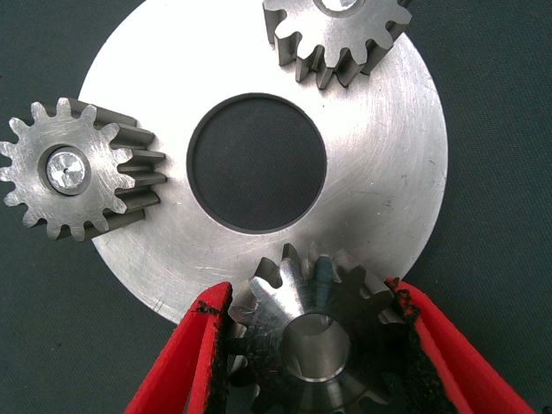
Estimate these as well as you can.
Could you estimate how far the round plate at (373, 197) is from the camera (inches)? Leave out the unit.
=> 4.9
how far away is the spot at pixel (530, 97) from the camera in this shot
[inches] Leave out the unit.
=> 4.9
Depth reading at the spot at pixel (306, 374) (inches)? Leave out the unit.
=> 3.0
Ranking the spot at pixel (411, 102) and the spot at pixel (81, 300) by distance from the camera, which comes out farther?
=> spot at pixel (81, 300)
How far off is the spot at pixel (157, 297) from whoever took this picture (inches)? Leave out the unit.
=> 5.2
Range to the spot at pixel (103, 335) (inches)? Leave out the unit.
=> 5.6
